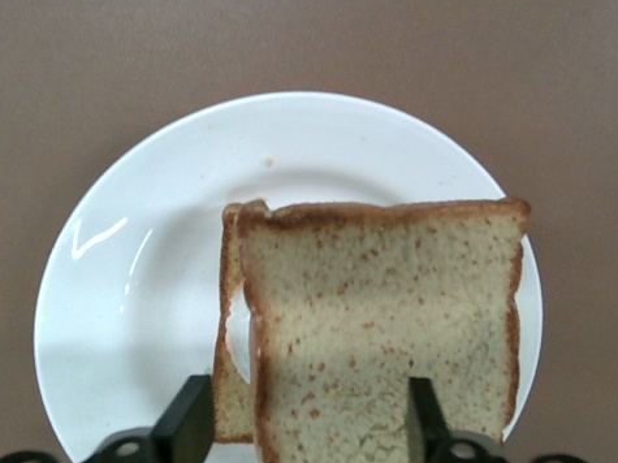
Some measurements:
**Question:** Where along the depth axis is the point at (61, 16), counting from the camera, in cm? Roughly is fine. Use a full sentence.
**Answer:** Seen from the camera, the point at (61, 16) lies at a depth of 22 cm.

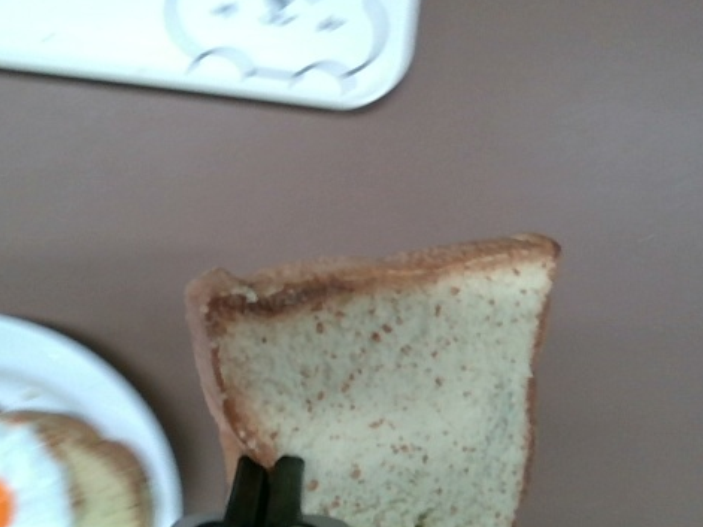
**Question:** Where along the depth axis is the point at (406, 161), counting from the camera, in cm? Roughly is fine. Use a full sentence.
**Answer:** Seen from the camera, the point at (406, 161) lies at a depth of 34 cm.

